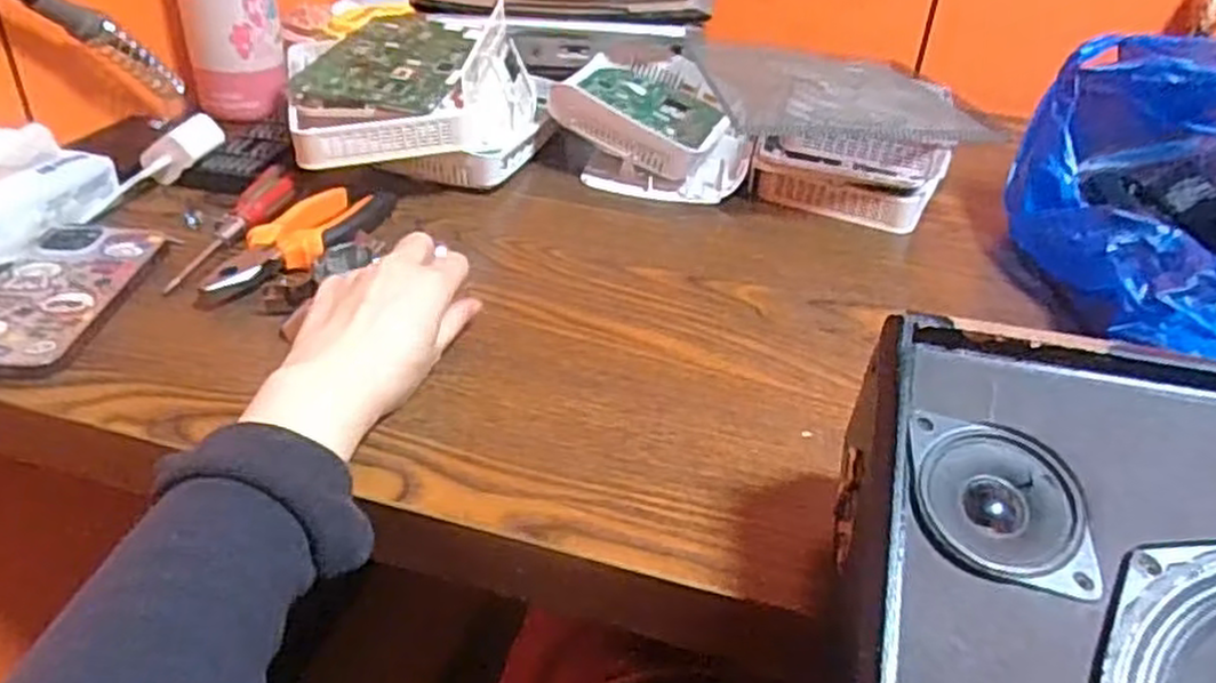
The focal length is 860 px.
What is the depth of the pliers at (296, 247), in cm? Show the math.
Edge pixels: (196, 302), (396, 198)
Actual size parallel to the image plane ≈ 13.9 cm
Size in the image = √((396 − 196)² + (302 − 198)²) = 225 px
Depth = focal length × actual size / size in the image = 860 × 13.9 / 225 = 53.1 cm
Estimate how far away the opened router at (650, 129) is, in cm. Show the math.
Edge pixels: (552, 117), (729, 117)
Actual size parallel to the image plane ≈ 14.2 cm
Size in the image = 729 − 552 = 177 px
Depth = focal length × actual size / size in the image = 860 × 14.2 / 177 = 69.0 cm
